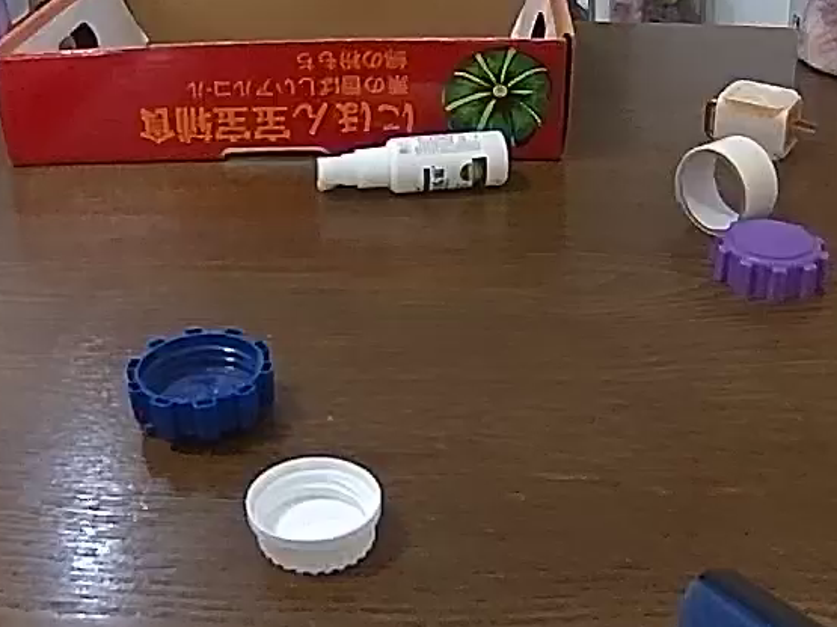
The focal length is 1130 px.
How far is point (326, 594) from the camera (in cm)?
33.2
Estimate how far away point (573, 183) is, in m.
0.585
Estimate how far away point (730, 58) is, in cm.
76.9
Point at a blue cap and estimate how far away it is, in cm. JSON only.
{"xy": [202, 385], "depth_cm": 42.2}
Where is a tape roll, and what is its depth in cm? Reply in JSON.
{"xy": [705, 168], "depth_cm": 53.5}
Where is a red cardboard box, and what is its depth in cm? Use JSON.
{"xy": [144, 65], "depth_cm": 61.5}
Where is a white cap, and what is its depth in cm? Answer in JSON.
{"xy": [311, 507], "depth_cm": 35.3}
